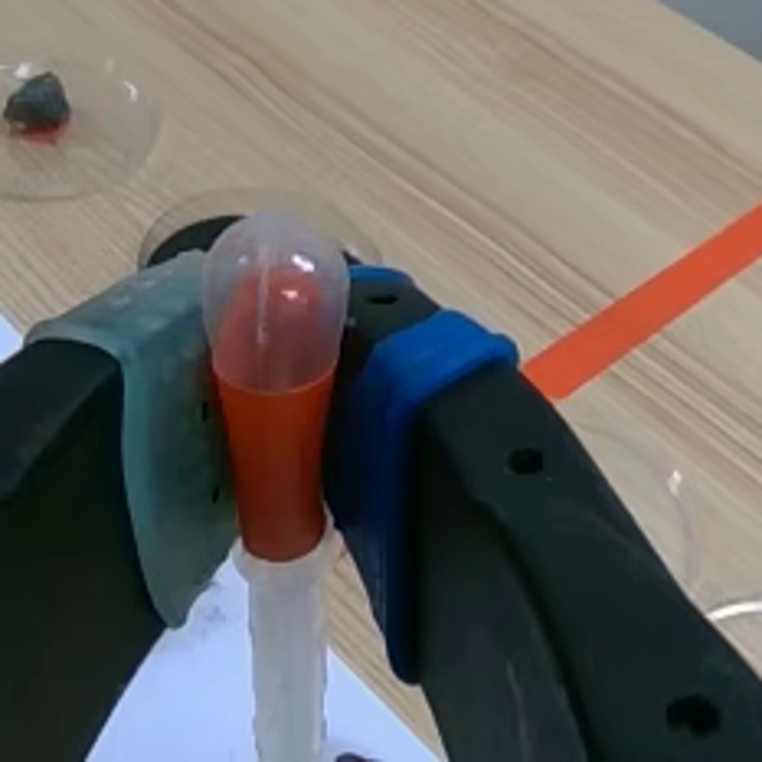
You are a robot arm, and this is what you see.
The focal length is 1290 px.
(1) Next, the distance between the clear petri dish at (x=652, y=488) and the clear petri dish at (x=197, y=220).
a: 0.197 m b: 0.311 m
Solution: a: 0.197 m
